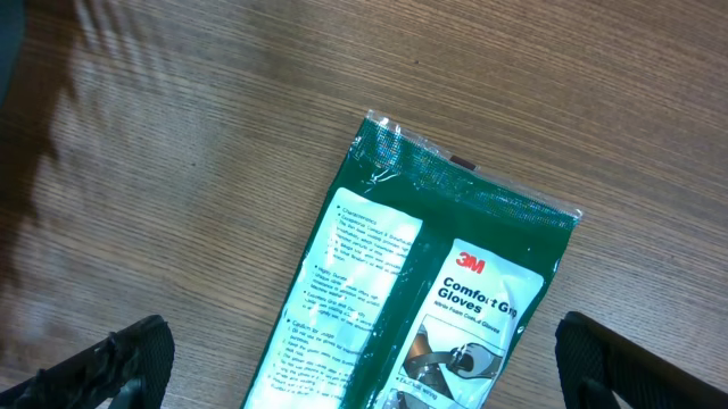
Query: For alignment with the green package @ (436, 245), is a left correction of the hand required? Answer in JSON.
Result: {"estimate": false}
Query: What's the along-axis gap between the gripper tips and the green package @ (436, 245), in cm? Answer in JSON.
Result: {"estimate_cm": 10.6}
